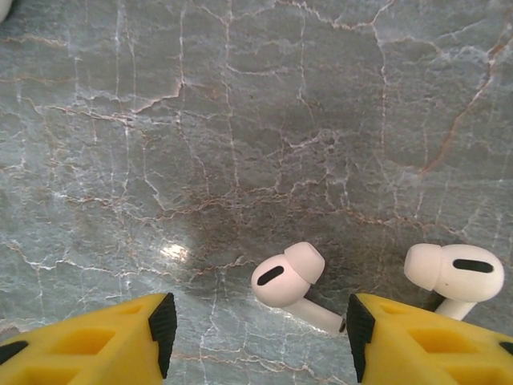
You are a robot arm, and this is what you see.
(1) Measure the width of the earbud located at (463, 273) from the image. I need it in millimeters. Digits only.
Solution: 17
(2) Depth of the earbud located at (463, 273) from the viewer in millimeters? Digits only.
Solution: 79
